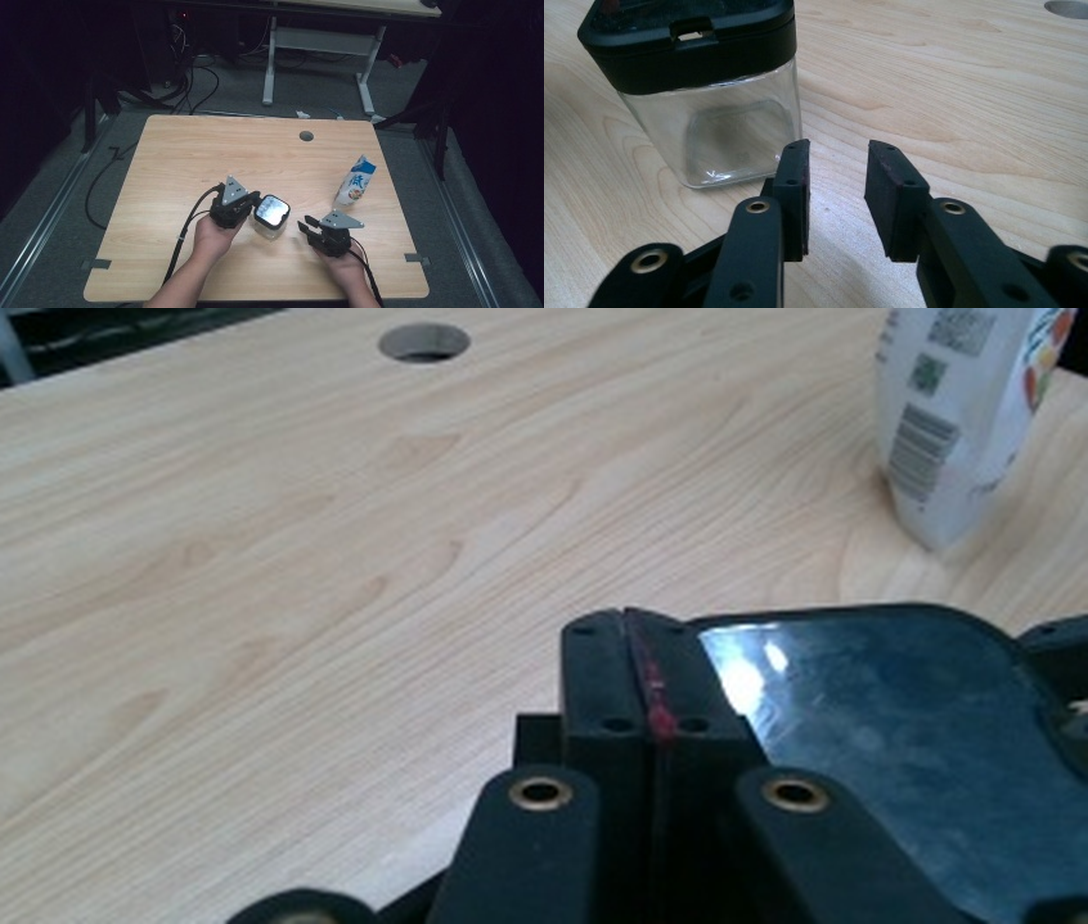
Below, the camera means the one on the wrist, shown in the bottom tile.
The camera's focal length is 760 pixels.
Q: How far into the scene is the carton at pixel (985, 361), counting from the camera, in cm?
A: Its depth is about 26.3 cm.
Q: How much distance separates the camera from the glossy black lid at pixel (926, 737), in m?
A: Maybe 0.099 m.
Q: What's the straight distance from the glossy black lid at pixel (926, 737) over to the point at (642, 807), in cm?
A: Around 4.4 cm.
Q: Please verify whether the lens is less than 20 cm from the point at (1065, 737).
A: yes
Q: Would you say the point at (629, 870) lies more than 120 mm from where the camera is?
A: no
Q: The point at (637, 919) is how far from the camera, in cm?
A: The camera is 8.4 cm from the point at (637, 919).
